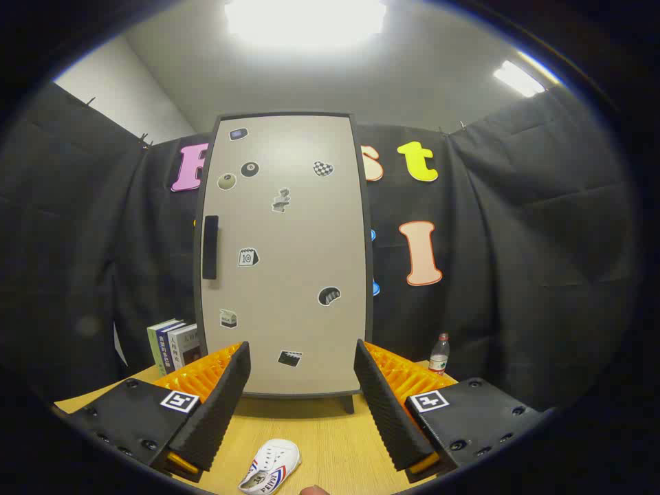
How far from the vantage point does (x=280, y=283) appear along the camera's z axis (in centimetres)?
45.1

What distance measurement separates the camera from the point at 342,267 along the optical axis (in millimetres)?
469

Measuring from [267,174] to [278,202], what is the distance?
0.276 ft

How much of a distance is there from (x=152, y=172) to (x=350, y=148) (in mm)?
1114

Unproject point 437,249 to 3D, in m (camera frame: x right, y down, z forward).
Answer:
(0.469, 0.008, 0.904)

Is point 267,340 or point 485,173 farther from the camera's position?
point 485,173

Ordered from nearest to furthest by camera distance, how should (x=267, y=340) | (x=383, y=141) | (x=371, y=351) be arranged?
(x=371, y=351) < (x=267, y=340) < (x=383, y=141)

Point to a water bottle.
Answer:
[440, 353]

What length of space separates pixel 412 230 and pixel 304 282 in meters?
0.640

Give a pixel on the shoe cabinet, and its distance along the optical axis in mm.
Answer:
[285, 118], 507 mm

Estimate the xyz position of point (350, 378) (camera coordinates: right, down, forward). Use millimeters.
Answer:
(55, 341, 433)

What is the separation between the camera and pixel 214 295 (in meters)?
0.427

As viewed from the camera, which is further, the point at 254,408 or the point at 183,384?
the point at 254,408

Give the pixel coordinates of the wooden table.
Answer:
(336, 440)

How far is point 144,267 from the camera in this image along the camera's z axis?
0.781m

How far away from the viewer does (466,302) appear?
0.812 metres

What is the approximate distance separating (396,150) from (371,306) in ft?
3.071

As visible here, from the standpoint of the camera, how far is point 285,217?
1.542 feet

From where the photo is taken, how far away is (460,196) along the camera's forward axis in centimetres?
90.1

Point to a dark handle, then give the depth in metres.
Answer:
(211,246), 0.425 metres

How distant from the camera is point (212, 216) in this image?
433 mm
